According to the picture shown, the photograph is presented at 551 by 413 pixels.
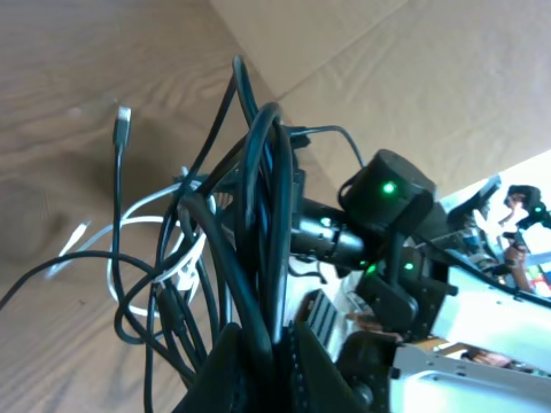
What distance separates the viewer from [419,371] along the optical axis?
0.385m

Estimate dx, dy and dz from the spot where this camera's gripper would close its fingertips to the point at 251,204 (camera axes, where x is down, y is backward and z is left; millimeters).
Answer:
(-34, -4, 2)

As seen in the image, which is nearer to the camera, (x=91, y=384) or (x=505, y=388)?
(x=91, y=384)

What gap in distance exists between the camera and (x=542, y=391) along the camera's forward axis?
34.9 cm

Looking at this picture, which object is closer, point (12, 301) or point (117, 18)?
point (12, 301)

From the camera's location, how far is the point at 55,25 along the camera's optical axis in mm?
476

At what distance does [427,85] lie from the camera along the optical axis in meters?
0.785

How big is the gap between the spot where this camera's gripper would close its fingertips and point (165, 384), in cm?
35.3

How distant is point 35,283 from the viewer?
33.2 centimetres

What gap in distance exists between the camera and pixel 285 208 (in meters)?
0.097

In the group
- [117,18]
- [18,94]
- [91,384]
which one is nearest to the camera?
[91,384]

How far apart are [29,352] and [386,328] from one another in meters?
0.311

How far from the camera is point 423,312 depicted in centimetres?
33.4

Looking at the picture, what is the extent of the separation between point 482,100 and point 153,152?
0.655m

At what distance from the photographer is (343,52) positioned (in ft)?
2.653

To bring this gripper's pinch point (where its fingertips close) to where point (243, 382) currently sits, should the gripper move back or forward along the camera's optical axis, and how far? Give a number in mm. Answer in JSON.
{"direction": "back", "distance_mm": 17}

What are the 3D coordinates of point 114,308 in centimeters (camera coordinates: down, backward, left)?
(10.6, -38.1, 16.8)

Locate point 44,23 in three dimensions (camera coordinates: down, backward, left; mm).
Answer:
(-234, -463, 296)

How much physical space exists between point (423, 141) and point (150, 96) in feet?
1.928

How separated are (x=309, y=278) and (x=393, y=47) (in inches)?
19.69

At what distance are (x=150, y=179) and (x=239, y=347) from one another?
451 millimetres

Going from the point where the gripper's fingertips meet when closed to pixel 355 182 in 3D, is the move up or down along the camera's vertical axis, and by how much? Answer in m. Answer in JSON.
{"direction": "up", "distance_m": 0.055}

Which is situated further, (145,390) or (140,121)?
(140,121)

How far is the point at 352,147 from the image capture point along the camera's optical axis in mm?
895

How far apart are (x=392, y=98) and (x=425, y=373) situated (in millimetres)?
604

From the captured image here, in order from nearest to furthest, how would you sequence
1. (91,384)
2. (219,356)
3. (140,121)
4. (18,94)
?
1. (219,356)
2. (91,384)
3. (18,94)
4. (140,121)

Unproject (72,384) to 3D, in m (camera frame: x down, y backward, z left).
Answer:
(0.159, -0.323, 0.180)
